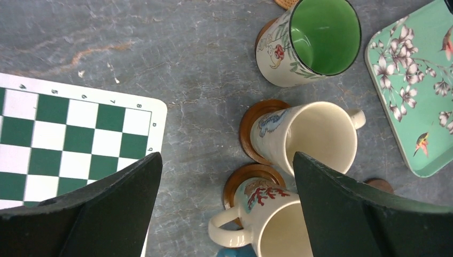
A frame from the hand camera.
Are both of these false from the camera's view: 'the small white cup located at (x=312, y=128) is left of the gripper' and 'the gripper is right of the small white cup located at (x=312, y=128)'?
Yes
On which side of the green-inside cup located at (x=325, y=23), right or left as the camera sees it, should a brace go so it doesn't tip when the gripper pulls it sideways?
Left
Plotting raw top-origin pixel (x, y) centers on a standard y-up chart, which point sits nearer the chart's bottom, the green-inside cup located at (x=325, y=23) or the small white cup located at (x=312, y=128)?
The green-inside cup
